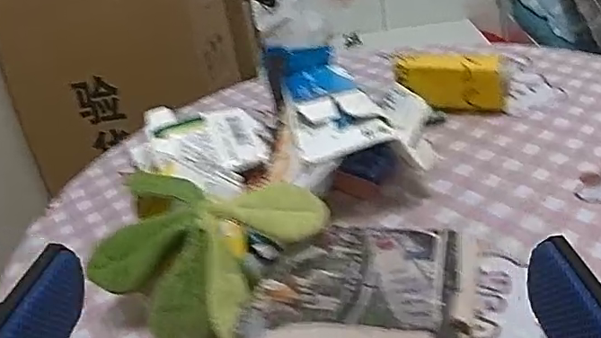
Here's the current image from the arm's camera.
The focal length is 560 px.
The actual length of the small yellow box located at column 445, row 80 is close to 3.5 in.
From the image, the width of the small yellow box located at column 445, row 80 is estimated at 1.8 in.
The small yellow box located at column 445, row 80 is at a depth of 17.0 in.
